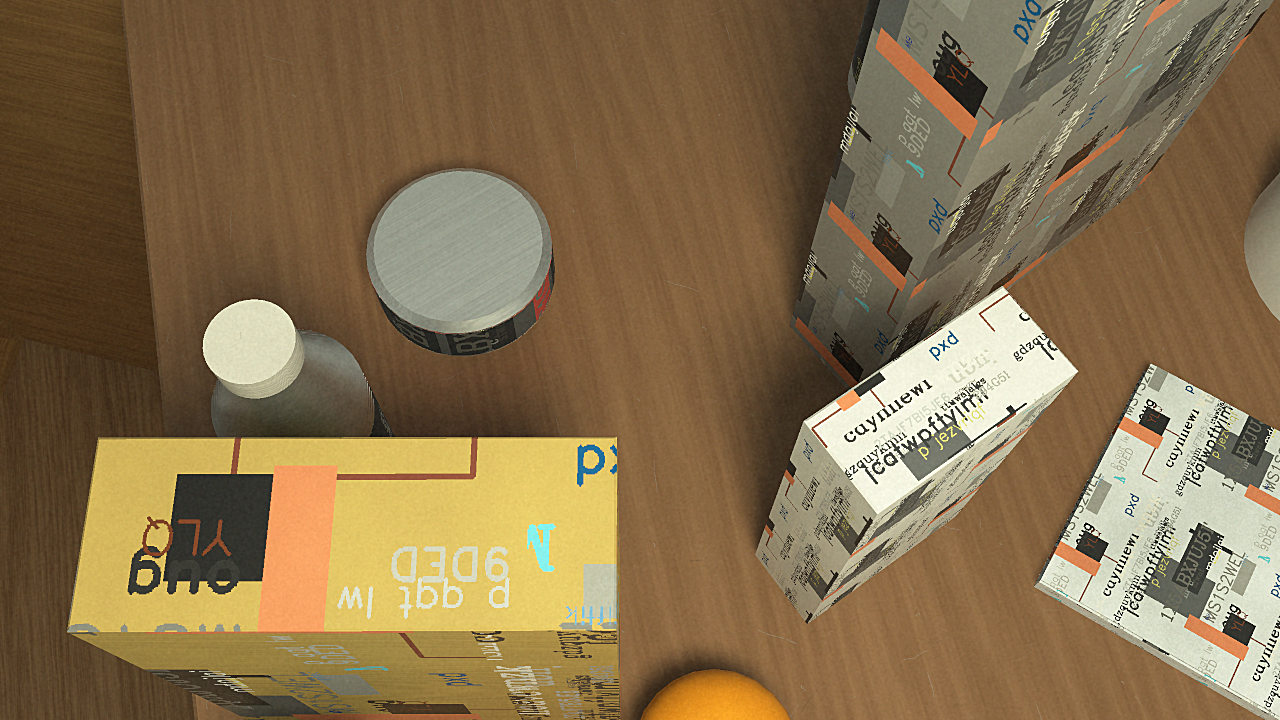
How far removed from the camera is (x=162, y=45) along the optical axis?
684mm

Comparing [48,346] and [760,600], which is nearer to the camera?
[760,600]

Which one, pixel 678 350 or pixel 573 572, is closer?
pixel 573 572

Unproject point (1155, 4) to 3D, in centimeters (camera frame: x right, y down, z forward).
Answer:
(16.0, -11.0, 40.9)

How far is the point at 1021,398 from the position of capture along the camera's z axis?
0.425 metres

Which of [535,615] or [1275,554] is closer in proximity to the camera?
[535,615]

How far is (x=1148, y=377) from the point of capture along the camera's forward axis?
607 millimetres

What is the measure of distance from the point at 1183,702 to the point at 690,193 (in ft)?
1.052

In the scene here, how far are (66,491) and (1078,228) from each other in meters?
1.314

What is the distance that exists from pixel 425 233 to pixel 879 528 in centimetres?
26.5

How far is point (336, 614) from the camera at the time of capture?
37.3cm

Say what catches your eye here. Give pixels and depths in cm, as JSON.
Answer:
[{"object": "box", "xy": [907, 450], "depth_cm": 41.8}]

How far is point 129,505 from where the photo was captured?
1.262ft

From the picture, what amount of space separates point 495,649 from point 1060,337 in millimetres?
346

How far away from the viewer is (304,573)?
1.238 ft

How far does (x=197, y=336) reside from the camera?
2.040ft

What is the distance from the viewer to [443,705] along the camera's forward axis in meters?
0.511

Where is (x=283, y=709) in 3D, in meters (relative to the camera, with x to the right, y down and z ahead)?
(-0.140, 0.138, 0.520)
